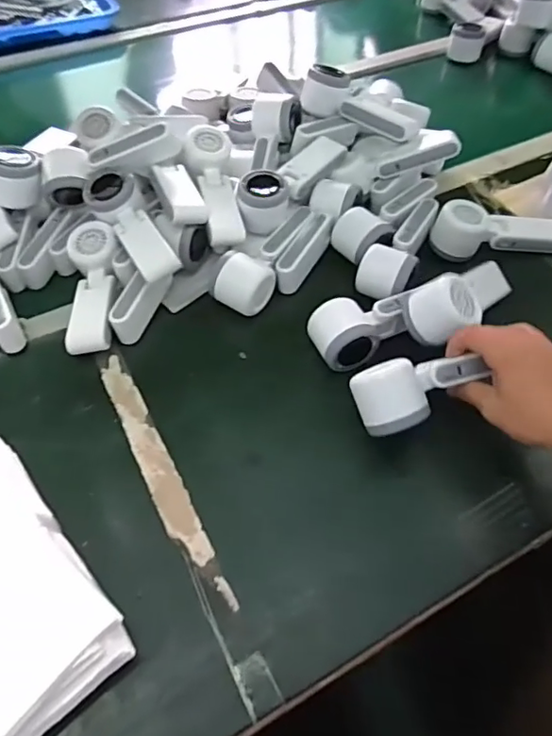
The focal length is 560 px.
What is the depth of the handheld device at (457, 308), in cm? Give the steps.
Endpoints: (407, 329), (503, 274)
True span ≈ 11.3 cm
Span in pixels = √((503 - 407)² + (329 - 274)²) = 111 px
Depth = focal length × true span / span in pixels = 560 × 11.3 / 111 = 57.0 cm
